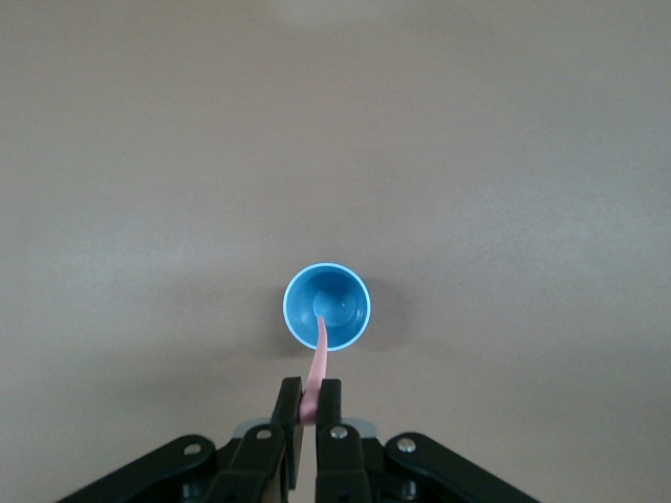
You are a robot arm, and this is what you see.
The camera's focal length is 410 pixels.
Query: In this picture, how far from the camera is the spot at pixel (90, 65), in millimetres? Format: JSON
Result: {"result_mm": 521}
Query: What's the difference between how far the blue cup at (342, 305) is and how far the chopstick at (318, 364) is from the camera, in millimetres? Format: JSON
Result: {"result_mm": 263}
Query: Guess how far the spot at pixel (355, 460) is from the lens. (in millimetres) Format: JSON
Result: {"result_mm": 102}
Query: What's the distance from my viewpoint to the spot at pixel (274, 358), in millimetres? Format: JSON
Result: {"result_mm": 465}
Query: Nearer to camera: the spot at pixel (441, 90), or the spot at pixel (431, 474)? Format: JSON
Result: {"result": "spot at pixel (431, 474)"}
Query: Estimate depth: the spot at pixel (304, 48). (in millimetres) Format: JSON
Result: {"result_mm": 503}
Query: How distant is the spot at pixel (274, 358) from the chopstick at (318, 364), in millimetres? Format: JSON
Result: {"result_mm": 295}
